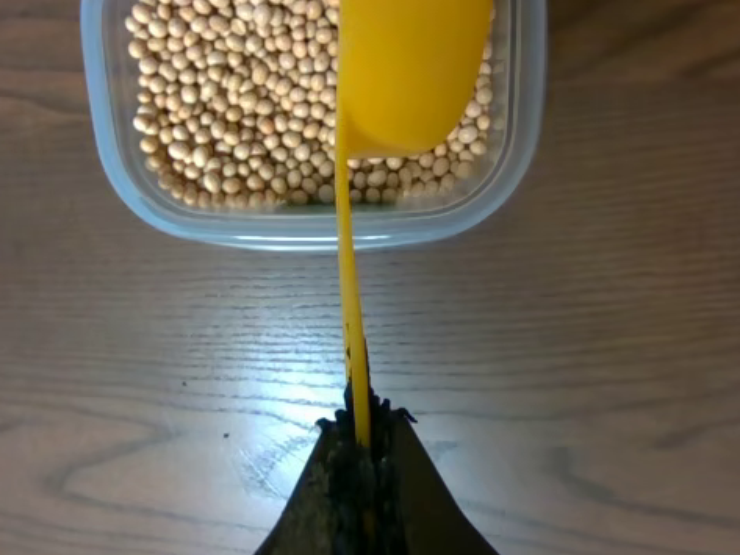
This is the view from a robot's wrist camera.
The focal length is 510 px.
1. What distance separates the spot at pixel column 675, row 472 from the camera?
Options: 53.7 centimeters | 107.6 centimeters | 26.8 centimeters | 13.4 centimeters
26.8 centimeters
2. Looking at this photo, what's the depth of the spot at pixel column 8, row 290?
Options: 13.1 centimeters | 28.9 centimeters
28.9 centimeters
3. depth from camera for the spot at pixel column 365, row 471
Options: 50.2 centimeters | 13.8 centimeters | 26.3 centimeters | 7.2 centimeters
7.2 centimeters
